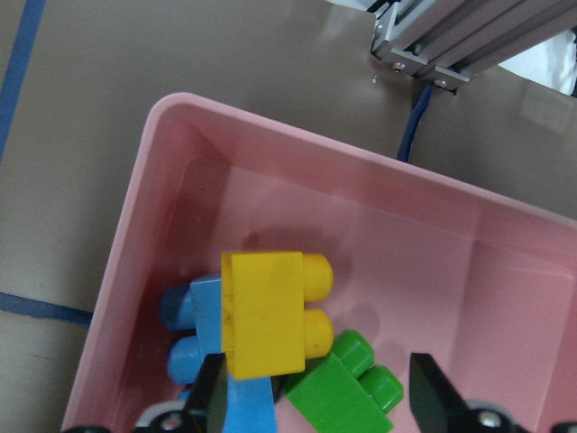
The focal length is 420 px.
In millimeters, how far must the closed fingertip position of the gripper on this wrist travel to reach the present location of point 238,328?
63

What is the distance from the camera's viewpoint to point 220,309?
23.5cm

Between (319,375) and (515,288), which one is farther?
(515,288)

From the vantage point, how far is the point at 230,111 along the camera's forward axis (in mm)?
170

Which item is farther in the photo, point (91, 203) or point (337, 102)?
point (337, 102)

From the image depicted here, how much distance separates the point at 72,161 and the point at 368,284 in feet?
0.672

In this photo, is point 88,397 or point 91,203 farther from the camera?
point 91,203

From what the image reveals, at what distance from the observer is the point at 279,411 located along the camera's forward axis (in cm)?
27.9

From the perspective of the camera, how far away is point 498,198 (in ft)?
0.631

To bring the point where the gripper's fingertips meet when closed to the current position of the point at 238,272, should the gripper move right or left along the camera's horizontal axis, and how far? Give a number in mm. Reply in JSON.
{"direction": "left", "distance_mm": 39}

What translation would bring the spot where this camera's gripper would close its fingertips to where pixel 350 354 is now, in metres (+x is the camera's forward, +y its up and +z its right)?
(0.094, -0.026, 0.024)

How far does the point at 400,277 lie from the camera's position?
292mm

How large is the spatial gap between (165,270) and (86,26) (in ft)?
0.511

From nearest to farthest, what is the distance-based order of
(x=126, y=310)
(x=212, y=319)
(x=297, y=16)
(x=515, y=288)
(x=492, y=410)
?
1. (x=492, y=410)
2. (x=126, y=310)
3. (x=212, y=319)
4. (x=297, y=16)
5. (x=515, y=288)

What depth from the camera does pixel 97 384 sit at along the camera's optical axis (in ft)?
0.616

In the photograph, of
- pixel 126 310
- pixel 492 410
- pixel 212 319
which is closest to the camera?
pixel 492 410

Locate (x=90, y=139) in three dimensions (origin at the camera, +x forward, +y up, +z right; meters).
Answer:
(0.255, 0.048, -0.122)

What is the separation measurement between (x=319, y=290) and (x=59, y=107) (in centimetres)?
19.1

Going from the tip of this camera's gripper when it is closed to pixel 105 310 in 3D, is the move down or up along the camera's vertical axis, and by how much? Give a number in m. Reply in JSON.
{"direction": "up", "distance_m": 0.021}

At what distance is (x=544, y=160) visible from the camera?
12.32 inches

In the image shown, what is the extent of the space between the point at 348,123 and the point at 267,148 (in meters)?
0.099

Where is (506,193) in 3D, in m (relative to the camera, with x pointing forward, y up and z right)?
(0.307, 0.018, 0.158)

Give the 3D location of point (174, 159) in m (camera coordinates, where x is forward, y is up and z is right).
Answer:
(0.221, 0.031, -0.062)

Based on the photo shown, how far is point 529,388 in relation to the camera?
314 mm

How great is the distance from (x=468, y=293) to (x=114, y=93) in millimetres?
274

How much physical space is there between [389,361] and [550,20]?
222 mm

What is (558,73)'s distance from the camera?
1.027ft
